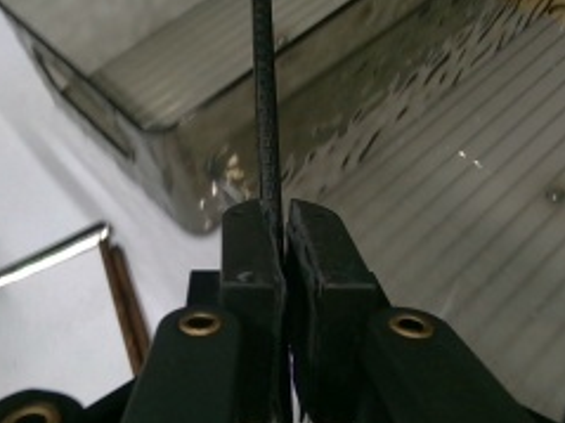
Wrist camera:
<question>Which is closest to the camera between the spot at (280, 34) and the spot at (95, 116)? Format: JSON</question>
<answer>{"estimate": "spot at (95, 116)"}</answer>
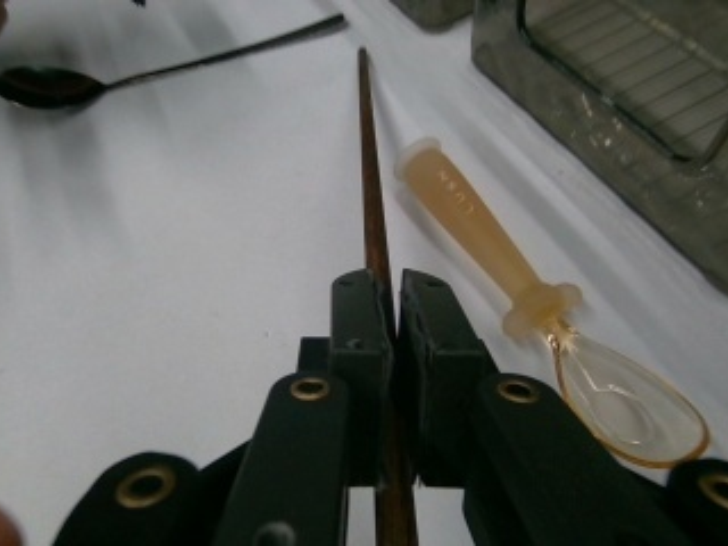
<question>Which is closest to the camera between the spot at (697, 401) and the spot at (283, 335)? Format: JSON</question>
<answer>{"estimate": "spot at (697, 401)"}</answer>
